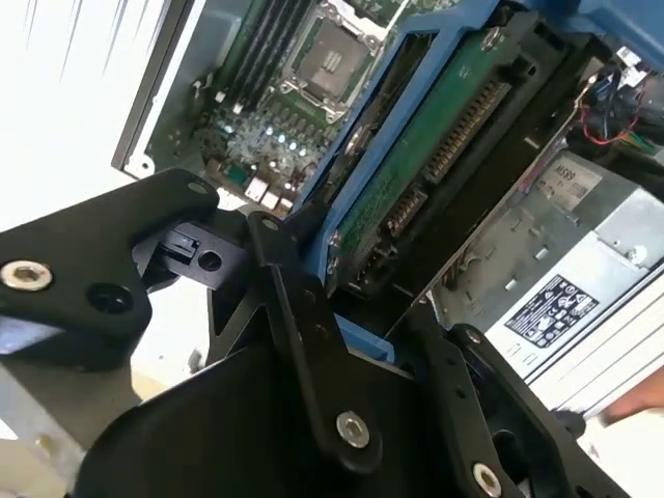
<question>I wonder if the spot at pixel <303, 129> is further away from the camera than the spot at pixel <171, 36>. (Y/N)</question>
<answer>Y.</answer>
<question>What's farther from the viewpoint: the spot at pixel <328, 381> or the spot at pixel <341, 293>?</question>
<answer>The spot at pixel <341, 293>.</answer>
